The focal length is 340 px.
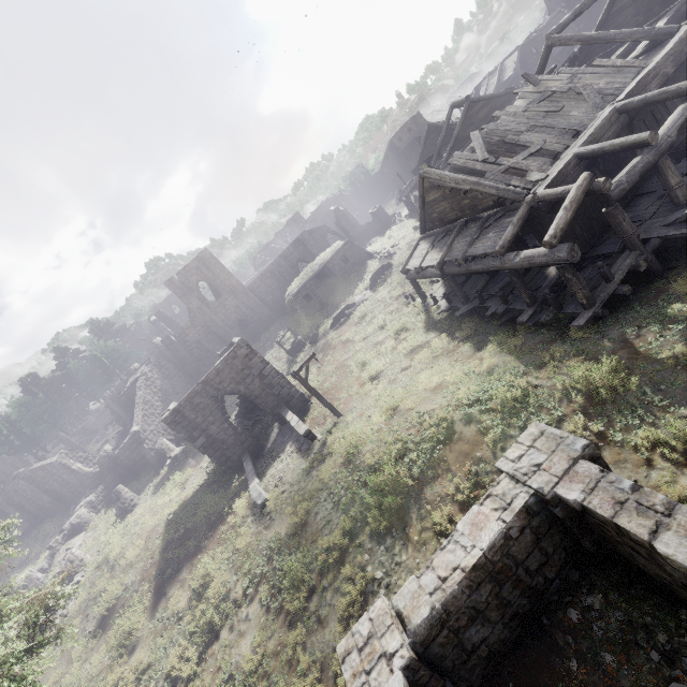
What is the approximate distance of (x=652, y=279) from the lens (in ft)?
37.0

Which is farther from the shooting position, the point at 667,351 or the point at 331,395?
the point at 331,395

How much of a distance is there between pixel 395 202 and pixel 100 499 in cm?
6387

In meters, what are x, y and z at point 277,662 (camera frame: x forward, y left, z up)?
(9.15, 1.76, -8.51)

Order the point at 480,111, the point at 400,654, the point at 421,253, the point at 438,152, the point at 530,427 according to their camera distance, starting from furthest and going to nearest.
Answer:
the point at 438,152, the point at 480,111, the point at 421,253, the point at 530,427, the point at 400,654

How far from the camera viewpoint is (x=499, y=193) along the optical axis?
13656mm

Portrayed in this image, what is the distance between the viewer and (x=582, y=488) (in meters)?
5.66

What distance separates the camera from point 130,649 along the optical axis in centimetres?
1320

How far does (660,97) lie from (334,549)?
18271 mm

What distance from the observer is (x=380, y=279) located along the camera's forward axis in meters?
29.5

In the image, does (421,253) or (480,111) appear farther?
(480,111)

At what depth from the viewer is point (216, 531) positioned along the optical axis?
14.9 meters

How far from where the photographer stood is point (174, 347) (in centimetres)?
3669

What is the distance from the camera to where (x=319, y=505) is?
12.3 meters

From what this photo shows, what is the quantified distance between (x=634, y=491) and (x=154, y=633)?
54.2ft

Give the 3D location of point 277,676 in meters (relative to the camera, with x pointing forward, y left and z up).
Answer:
(8.74, 1.68, -8.48)

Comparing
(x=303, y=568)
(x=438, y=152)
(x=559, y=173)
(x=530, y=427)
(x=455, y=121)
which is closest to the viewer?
(x=530, y=427)

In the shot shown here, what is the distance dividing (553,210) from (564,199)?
3.41ft

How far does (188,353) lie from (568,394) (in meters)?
36.0

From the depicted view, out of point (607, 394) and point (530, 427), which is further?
point (607, 394)

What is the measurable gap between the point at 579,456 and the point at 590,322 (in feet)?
23.0

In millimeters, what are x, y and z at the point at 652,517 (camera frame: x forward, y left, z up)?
(4781, -4296, -2428)

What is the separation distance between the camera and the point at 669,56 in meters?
13.0
